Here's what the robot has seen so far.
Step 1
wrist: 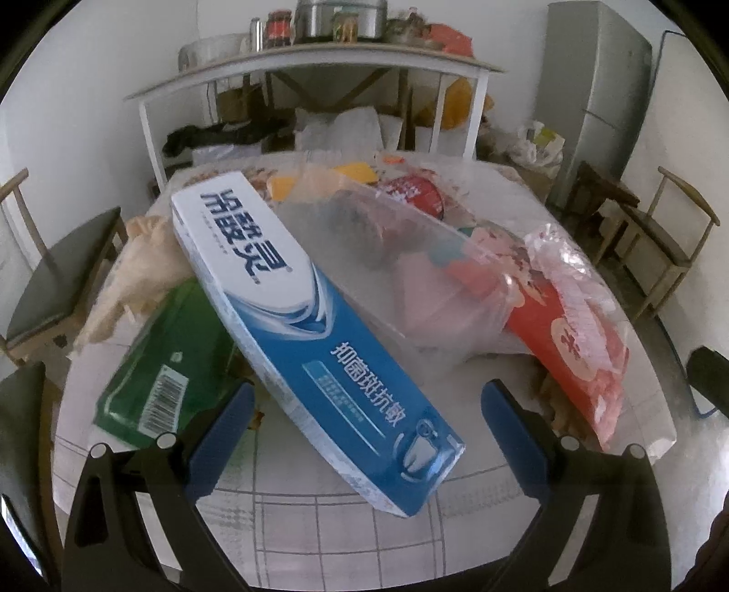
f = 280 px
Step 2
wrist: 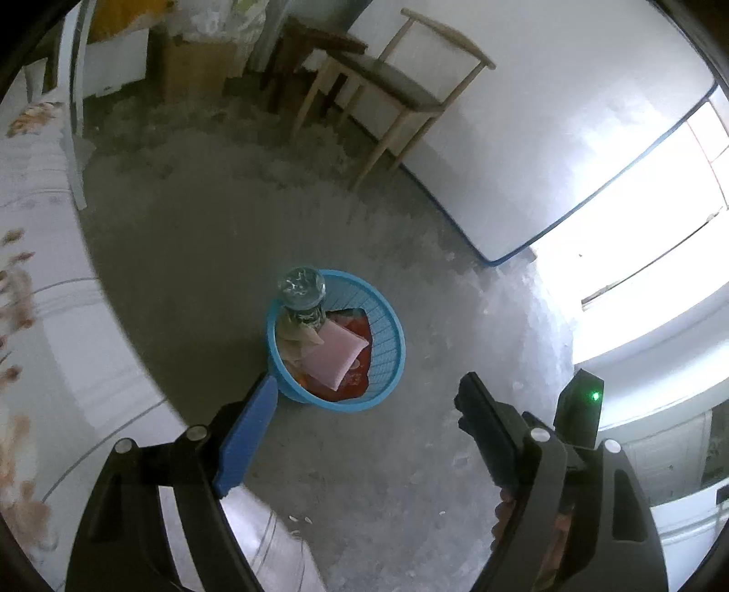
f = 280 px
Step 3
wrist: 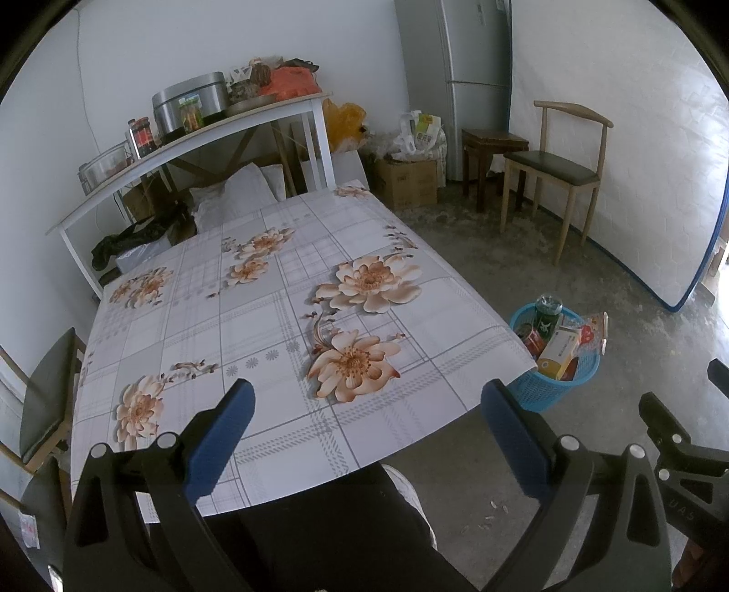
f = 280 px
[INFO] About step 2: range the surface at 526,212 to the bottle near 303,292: 1.050 m
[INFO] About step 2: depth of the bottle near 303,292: 0.413 m
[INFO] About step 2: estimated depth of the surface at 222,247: 0.626 m
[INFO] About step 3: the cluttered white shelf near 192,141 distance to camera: 0.615 m
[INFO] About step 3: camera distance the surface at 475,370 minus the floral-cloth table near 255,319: -0.092 m
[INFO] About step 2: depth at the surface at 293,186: 0.828 m
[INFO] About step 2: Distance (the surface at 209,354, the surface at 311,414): 0.257 m
